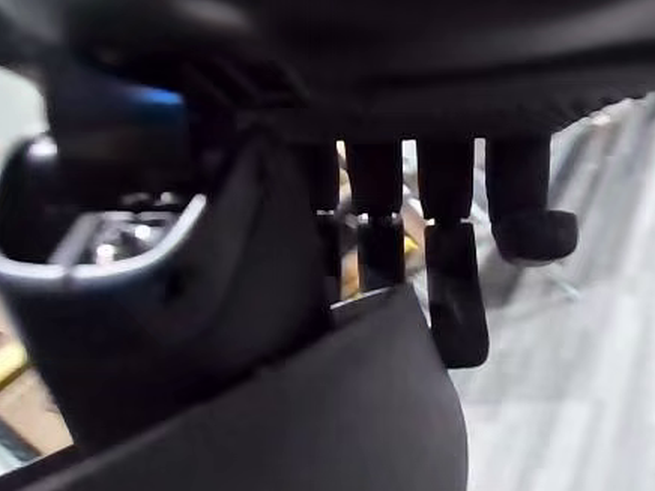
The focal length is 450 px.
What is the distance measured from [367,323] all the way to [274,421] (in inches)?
0.93

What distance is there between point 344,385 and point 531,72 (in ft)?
0.162

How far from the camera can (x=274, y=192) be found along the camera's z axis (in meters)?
0.062

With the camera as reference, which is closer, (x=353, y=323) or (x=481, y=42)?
(x=481, y=42)

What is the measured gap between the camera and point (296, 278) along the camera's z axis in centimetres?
6.4

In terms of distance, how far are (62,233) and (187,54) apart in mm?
25

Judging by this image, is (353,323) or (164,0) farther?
(353,323)

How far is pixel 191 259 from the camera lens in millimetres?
50

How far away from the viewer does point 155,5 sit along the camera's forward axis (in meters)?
0.049

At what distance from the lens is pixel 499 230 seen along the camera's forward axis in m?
0.121

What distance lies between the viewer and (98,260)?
4.9 centimetres

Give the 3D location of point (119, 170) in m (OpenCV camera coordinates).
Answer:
(-0.024, -0.009, 0.054)

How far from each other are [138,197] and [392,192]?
3.41 inches

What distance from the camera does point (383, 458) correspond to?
71 millimetres

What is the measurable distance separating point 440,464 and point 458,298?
0.051 m

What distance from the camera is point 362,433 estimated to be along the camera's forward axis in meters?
0.067

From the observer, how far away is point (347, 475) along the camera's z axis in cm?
6.4

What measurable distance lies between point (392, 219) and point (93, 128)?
0.305ft

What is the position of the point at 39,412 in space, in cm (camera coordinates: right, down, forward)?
(-95.6, 55.8, 161.6)

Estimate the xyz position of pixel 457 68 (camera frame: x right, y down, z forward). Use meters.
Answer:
(0.016, -0.022, 0.055)
